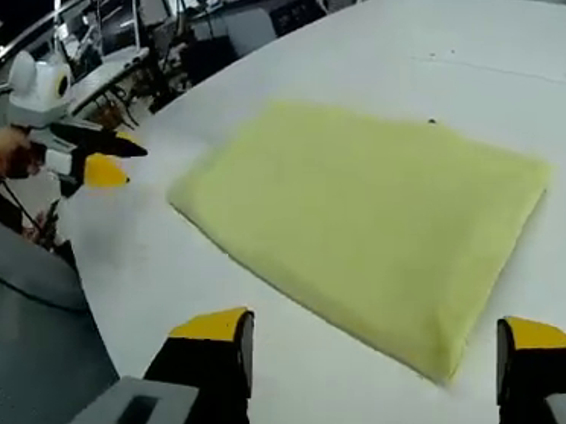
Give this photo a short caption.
Robot grippers around a cloth on a table

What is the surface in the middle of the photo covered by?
A yellowish-green cloth is lying on the white table.

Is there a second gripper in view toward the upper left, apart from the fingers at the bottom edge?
Yes, there is.

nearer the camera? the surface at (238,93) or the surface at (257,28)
surface at (238,93)

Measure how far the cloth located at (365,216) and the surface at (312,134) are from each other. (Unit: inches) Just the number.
5.9

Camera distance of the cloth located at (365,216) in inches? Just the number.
9.9

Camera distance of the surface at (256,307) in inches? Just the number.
9.1

